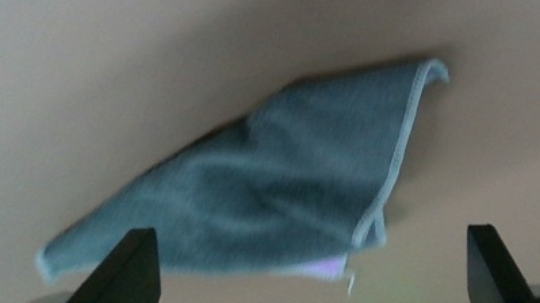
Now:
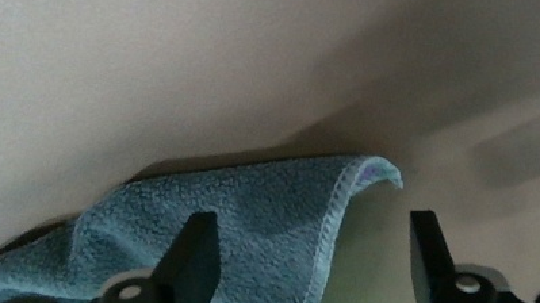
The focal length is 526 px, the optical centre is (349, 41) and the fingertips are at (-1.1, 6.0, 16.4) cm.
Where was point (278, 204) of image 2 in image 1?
[380, 93]
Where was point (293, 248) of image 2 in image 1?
[389, 119]
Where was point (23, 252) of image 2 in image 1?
[216, 140]
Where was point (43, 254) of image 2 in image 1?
[230, 139]
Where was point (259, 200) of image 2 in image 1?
[368, 92]
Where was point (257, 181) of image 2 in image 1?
[367, 81]
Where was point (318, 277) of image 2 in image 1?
[404, 136]
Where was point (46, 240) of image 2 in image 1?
[229, 131]
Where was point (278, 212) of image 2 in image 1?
[381, 98]
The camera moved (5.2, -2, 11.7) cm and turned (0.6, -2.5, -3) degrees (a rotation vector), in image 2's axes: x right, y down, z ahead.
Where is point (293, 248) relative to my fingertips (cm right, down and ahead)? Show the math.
In image 1: (389, 119)
Lens distortion: small
With the camera's turn undone = (389, 119) rotated by (-0.6, 2.5, 3) degrees = (408, 128)
Disparity in y = 128 - 248 = -120 px
Pixels from centre = 128 - 41 = 87 px
Depth = (focal length * move down - pixels from centre * move ahead) / disparity = (526 * (-2) - 87 * 11.7) / (-120) = (-1052 - 1017.9) / (-120) = -2069.9 / (-120) = 17.2 cm
Right of the camera = (x - centre x) * depth / focal length = (293 - 349) * 17.2 / 526 = -1.8 cm
Down from the camera = (y - centre y) * depth / focal length = (248 - 41) * 17.2 / 526 = 6.8 cm
Offset = (right, down, depth) - fingertips = (-1.8, 6.8, 17.2) - (-1.1, 6.0, 16.4) = (-0.7, 0.8, 0.8) cm
If I closed now, would that point be between the fingertips? maybe
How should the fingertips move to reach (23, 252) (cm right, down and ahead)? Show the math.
In image 1: (216, 140)
Lens distortion: small
With the camera's turn undone = (216, 140) rotated by (-0.6, 2.5, 3) degrees = (235, 138)
Disparity in x = 235 - 23 = 212 px
Pixels from centre = 235 - 349 = -114 px
Depth = (focal length * move right - pixels from centre * move ahead) / disparity = (526 * 5.2 - (-114) * 11.7) / 212 = (2735.2 - (-1333.8)) / 212 = 4069 / 212 = 19.2 cm
Right of the camera ≈ -12.1 cm
Down from the camera ≈ 7.8 cm
Offset = (right, down, depth) - fingertips = (-12.1, 7.8, 19.2) - (-1.1, 6.0, 16.4) = (-11.0, 1.8, 2.8) cm
If I closed now, would that point be between the fingertips? no
